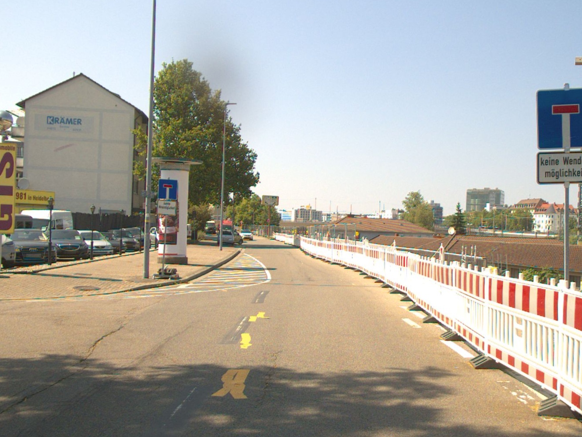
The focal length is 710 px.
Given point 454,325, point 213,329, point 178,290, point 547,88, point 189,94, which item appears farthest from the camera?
point 189,94

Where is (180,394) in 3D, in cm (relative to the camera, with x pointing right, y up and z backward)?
(-105, -160, -682)

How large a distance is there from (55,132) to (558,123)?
222 ft

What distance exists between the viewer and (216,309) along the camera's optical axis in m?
14.4

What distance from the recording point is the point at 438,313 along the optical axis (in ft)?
39.6

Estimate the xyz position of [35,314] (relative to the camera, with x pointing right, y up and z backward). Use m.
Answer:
(-4.71, -1.70, -13.47)

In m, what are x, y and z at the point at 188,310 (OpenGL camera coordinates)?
(-2.02, -1.74, -14.13)

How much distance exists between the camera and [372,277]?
25.3m

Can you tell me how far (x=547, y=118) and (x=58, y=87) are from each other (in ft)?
224

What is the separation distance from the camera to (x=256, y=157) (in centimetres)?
7504

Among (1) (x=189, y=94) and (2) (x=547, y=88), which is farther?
(1) (x=189, y=94)

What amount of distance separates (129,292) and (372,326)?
1016cm

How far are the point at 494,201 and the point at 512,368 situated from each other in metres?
1.87

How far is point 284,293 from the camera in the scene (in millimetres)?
18433

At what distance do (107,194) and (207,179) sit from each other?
1031 cm

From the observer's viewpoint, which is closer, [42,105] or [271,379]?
[271,379]

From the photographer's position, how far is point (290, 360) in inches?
331

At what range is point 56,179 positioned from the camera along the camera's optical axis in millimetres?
69711

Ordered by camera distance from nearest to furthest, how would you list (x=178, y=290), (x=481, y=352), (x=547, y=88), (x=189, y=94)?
(x=547, y=88) < (x=481, y=352) < (x=178, y=290) < (x=189, y=94)

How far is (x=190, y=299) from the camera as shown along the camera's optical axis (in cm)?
1686

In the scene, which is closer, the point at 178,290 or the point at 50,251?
the point at 178,290

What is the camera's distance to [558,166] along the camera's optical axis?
721 cm

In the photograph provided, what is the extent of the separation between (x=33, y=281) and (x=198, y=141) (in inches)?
1891
